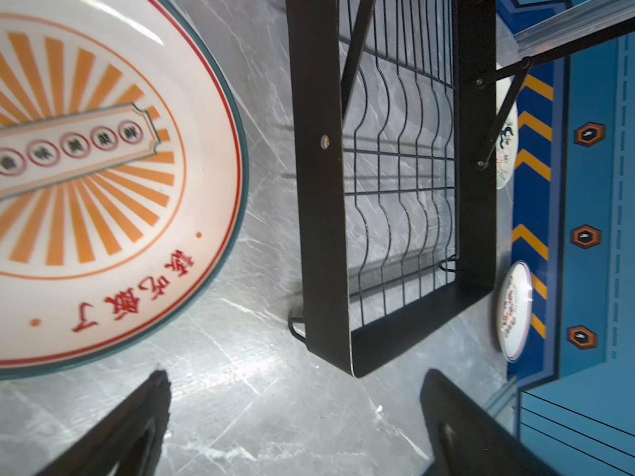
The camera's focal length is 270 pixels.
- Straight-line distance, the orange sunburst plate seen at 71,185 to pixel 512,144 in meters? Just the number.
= 0.676
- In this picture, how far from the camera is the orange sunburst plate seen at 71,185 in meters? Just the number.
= 0.135
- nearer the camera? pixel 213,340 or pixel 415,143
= pixel 213,340
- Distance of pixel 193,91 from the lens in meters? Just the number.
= 0.166
